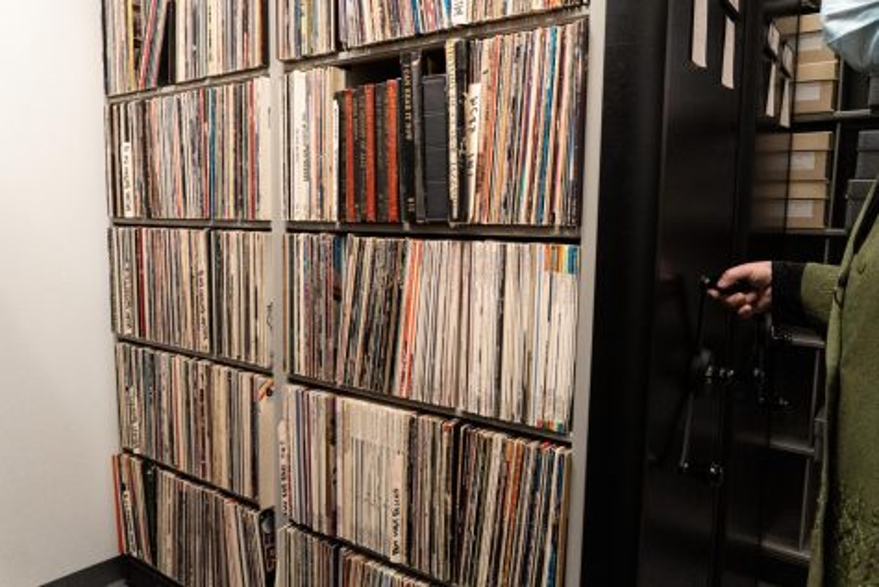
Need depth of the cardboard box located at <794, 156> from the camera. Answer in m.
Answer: roughly 2.28 metres
